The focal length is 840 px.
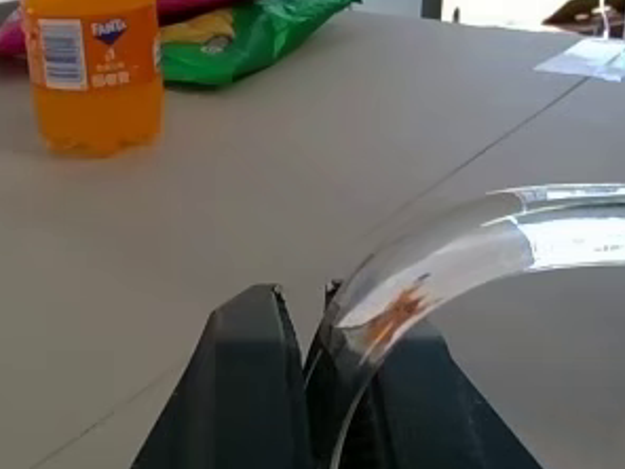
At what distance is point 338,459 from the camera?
7.7cm

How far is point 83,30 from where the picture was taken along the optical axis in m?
0.368

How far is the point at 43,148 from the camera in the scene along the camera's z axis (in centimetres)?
41.1

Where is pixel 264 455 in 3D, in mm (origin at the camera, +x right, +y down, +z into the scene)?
(-4, 17, 66)

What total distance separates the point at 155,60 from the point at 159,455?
0.351m

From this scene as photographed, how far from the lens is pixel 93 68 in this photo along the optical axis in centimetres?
37.5

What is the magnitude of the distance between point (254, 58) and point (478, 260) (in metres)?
0.459

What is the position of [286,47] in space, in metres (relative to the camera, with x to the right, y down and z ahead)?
(-0.019, -0.126, 0.563)

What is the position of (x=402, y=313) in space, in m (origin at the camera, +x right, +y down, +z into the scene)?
(0.008, 0.007, 0.079)

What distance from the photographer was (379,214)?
33.5cm

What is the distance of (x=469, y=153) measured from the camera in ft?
1.326

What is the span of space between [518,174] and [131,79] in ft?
0.597

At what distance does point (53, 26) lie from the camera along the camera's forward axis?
0.368 meters

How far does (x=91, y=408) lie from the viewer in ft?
0.713

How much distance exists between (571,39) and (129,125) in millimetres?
357

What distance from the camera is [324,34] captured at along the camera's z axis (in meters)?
0.630
